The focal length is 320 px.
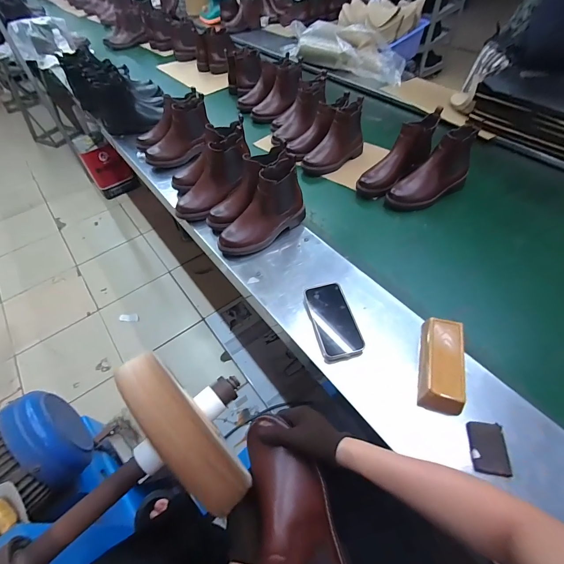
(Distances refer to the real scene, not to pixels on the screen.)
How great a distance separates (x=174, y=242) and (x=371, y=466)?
1721mm

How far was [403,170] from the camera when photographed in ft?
2.967

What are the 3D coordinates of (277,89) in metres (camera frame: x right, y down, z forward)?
(-0.016, -0.736, 1.214)

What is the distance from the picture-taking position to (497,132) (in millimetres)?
974

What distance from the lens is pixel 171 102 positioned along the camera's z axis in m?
1.020

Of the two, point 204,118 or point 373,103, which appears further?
point 373,103

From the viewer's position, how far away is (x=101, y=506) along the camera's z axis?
42.6 centimetres

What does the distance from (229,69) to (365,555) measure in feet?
5.342

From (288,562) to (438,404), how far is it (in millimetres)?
309

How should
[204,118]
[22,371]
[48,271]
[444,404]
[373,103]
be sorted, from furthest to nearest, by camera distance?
[48,271] > [22,371] > [373,103] > [204,118] > [444,404]

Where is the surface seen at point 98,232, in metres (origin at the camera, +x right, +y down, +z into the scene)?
(-1.178, -0.316, 2.035)

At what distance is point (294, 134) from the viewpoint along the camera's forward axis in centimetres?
110.6

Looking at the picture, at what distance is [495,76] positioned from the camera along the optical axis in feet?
3.510

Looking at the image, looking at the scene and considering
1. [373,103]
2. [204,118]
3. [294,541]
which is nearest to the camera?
[294,541]

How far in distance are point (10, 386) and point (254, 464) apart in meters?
1.521

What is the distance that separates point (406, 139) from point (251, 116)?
0.667 metres

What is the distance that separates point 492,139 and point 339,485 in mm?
1054

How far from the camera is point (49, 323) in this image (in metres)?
1.565

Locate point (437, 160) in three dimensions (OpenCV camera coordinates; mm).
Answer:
(397, -310, 811)

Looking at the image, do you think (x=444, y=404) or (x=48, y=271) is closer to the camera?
(x=444, y=404)

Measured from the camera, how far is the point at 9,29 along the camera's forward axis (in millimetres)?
1849

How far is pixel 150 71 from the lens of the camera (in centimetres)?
177.0

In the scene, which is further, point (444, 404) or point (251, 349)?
point (251, 349)
